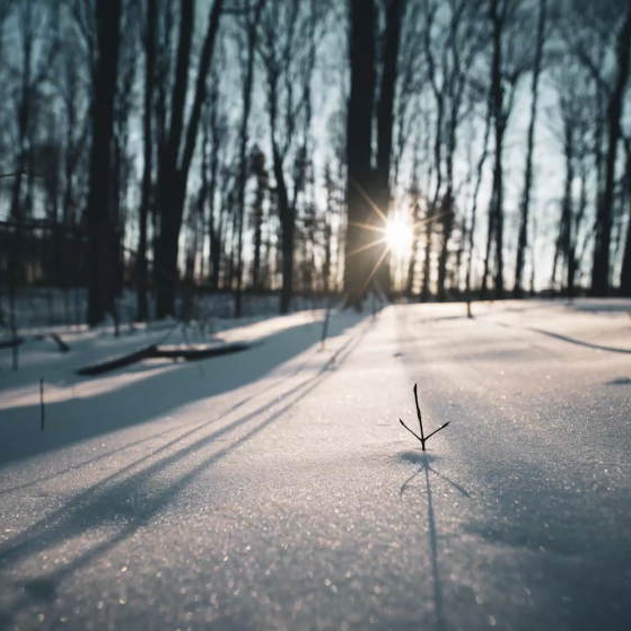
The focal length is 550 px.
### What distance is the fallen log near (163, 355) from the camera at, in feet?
It's about 16 ft away.

